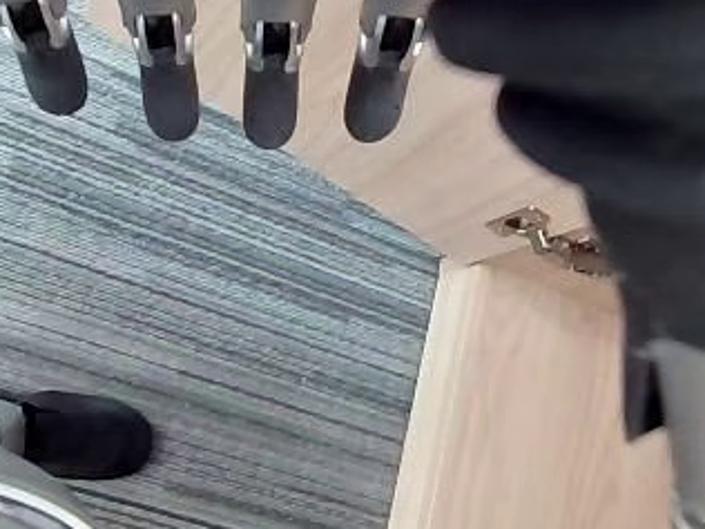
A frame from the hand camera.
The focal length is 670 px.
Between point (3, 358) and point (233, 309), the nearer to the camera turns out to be point (3, 358).
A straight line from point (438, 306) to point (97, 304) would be 34.1 cm long.
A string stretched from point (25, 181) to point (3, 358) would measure 15.8 cm.
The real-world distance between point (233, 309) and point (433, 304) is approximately 21.6 cm.
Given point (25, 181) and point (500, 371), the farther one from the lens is point (500, 371).
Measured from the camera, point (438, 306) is 71.1 cm away.
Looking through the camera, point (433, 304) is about 72.3 cm away.
